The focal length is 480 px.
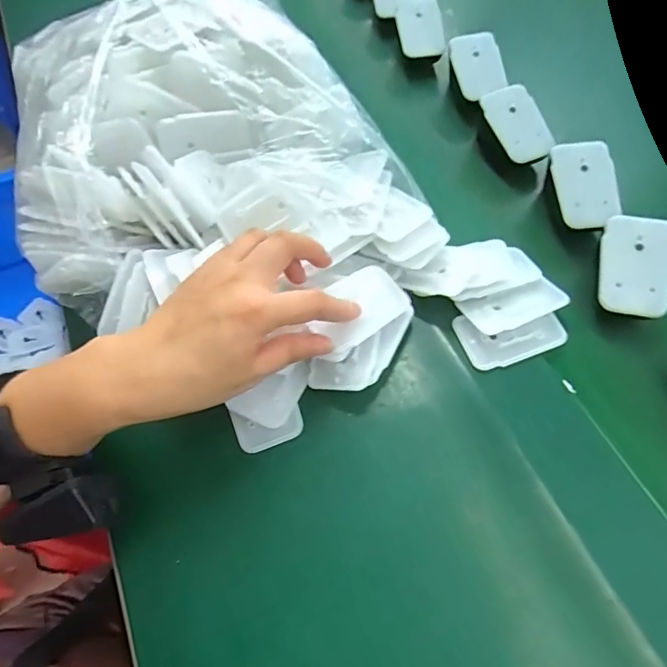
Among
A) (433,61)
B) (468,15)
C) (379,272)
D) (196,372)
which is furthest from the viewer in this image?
(468,15)

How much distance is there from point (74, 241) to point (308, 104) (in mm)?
190

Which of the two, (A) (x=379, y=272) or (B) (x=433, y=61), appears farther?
(B) (x=433, y=61)

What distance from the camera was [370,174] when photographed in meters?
0.345

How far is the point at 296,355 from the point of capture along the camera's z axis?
0.291 m

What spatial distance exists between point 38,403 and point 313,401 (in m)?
0.154

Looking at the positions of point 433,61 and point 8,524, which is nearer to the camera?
point 8,524

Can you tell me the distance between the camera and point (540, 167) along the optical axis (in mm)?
407

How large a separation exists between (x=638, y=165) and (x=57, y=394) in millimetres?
854

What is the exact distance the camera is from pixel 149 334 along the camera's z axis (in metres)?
0.255

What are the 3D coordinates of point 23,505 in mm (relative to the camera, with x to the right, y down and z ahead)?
(-174, 96, 271)

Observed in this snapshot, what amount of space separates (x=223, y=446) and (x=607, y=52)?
75.2 centimetres

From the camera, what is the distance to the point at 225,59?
1.117ft

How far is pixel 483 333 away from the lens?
32.8 centimetres

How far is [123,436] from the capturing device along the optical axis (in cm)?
28.6

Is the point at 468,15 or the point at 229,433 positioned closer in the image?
the point at 229,433

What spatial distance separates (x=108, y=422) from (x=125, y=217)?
16.2 centimetres

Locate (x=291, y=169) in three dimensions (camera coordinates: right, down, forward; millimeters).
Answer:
(-29, -113, 333)

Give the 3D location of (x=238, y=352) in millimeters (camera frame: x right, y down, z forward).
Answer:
(-50, 10, 254)

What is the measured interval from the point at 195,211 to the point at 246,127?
0.240 ft

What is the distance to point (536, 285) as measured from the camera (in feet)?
1.089

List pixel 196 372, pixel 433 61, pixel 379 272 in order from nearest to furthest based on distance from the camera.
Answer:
pixel 196 372 < pixel 379 272 < pixel 433 61

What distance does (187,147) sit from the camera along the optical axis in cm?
36.8
